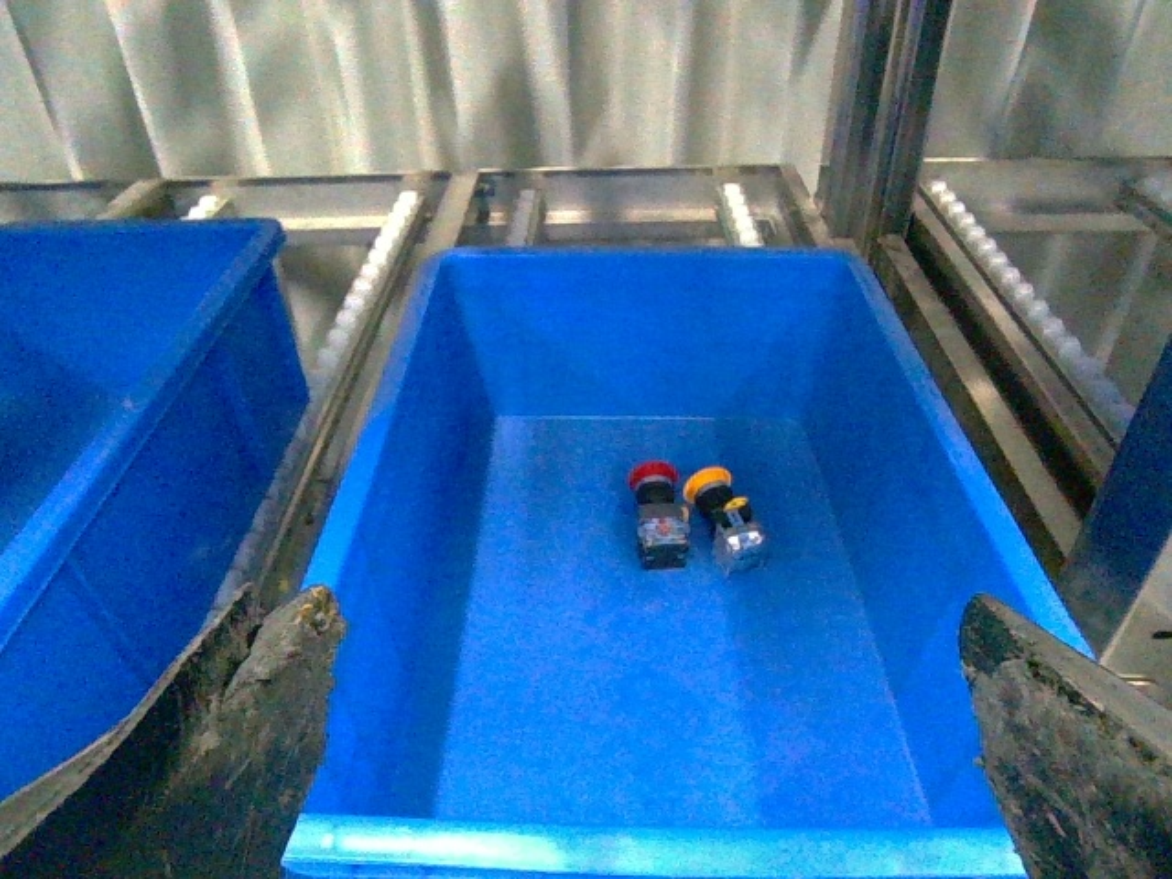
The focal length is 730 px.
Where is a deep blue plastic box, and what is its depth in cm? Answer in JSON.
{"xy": [555, 705], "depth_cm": 46.8}
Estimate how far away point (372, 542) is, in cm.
40.0
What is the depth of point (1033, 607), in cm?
32.3
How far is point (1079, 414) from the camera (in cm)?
64.6
